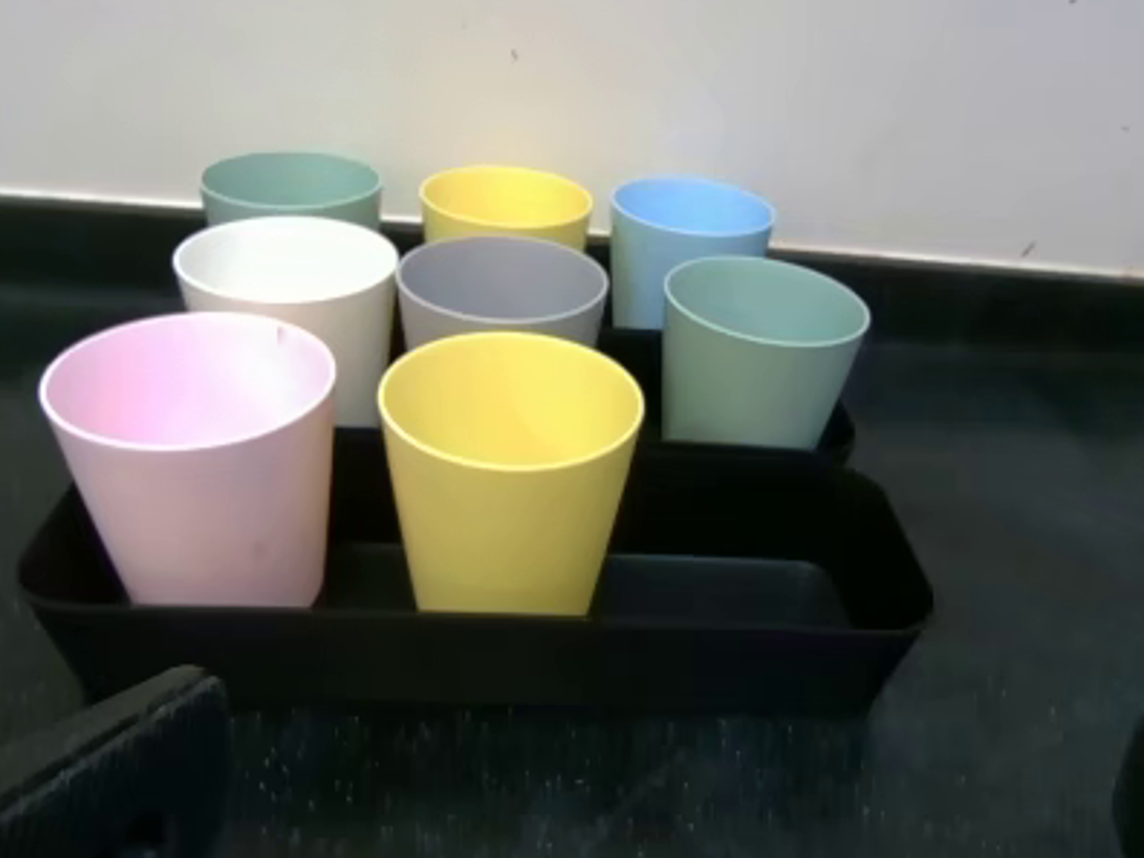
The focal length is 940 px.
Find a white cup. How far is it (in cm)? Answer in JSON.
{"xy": [296, 270], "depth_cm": 36.3}
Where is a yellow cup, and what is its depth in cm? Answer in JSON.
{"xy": [509, 408], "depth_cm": 30.3}
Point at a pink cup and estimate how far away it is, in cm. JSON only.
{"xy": [189, 400], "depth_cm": 29.7}
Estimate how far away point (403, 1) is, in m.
0.437
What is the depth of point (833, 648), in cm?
27.4
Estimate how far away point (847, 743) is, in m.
0.290
